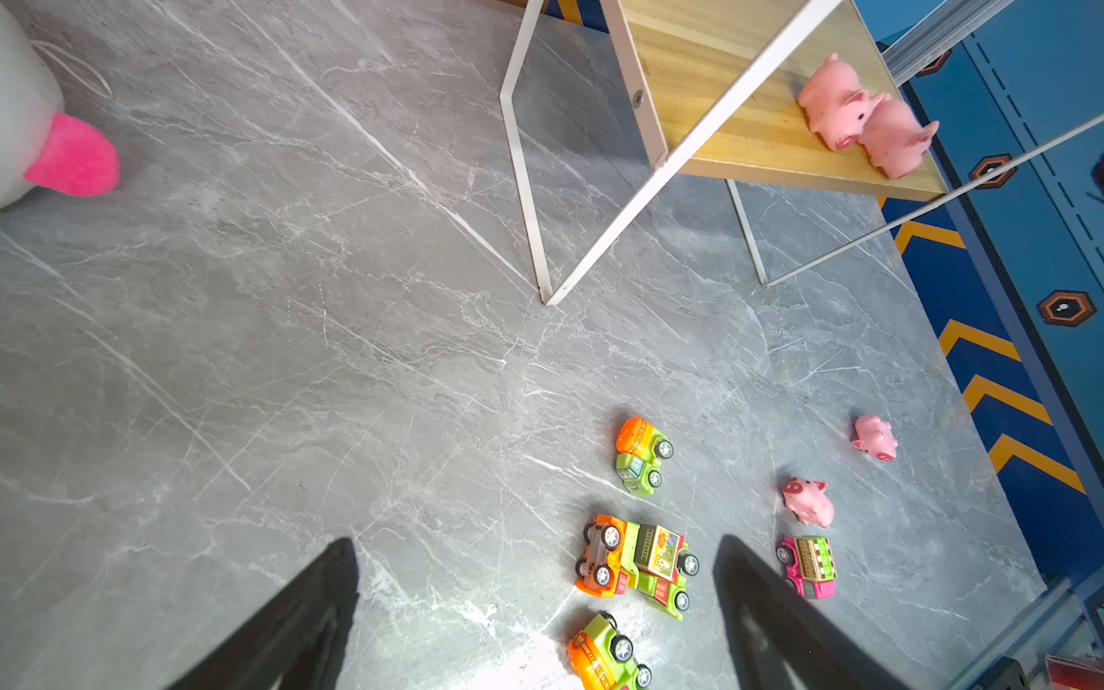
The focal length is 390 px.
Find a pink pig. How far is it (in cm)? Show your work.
Position in the image: (837, 104)
Edges: (808, 81), (863, 125)
Span in pixels = sqrt((863 - 808)^2 + (125 - 81)^2) = 70 px
Real span ≈ 4.1 cm
Depth = focal length * real span / span in pixels = 390 * 4.1 / 70 = 22.8 cm
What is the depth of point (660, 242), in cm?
40.2
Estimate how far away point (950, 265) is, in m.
0.599
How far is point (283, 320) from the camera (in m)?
0.247
